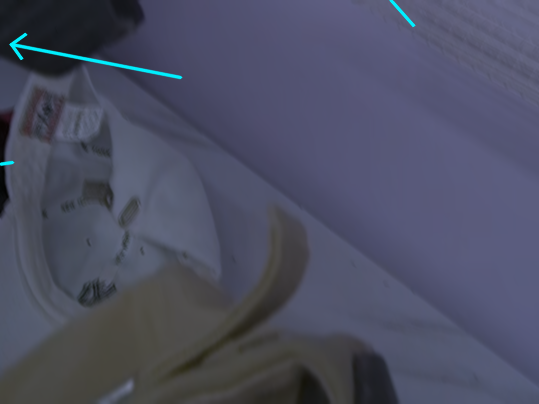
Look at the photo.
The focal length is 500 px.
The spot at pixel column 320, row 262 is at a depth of 0.614 meters.
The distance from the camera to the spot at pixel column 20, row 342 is 0.424 meters.
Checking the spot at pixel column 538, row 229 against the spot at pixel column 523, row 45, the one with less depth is the spot at pixel column 523, row 45.
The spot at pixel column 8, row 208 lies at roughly 0.423 meters from the camera.
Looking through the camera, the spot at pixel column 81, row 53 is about 0.091 meters away.
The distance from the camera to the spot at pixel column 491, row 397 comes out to 0.542 meters.
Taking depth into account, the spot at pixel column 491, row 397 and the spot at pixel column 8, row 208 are 0.486 meters apart.
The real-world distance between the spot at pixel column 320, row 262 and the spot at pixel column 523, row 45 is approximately 0.323 meters.
